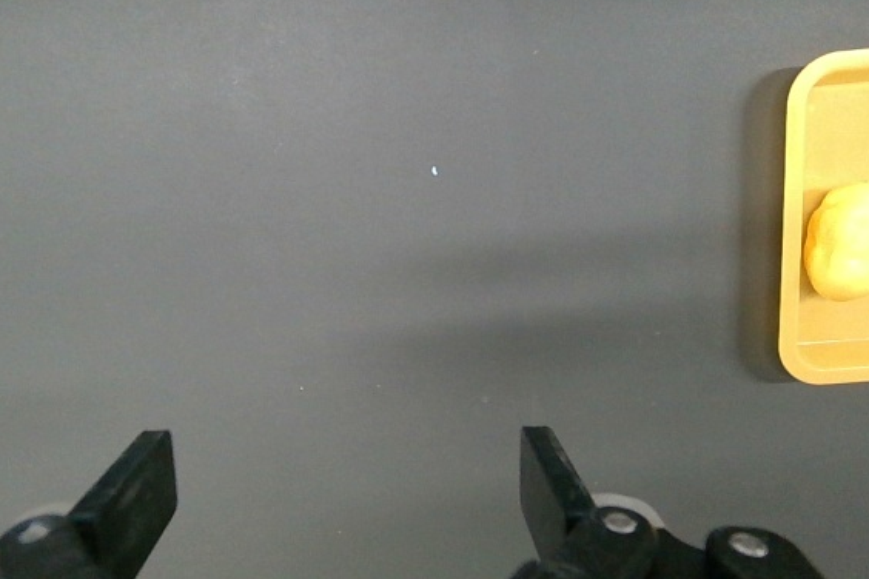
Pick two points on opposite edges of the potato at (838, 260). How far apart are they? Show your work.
True span ≈ 8.6 cm
Edges: (838, 188), (838, 301)
Span in pixels = 301 - 188 = 113 px
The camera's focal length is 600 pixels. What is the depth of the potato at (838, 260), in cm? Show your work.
Depth = focal length * true span / span in pixels = 600 * 8.6 / 113 = 45.7 cm
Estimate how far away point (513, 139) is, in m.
0.479
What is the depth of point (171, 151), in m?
0.485
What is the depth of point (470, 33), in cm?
46.4
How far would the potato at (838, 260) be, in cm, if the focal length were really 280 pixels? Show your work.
Depth = focal length * true span / span in pixels = 280 * 8.6 / 113 = 21.3 cm
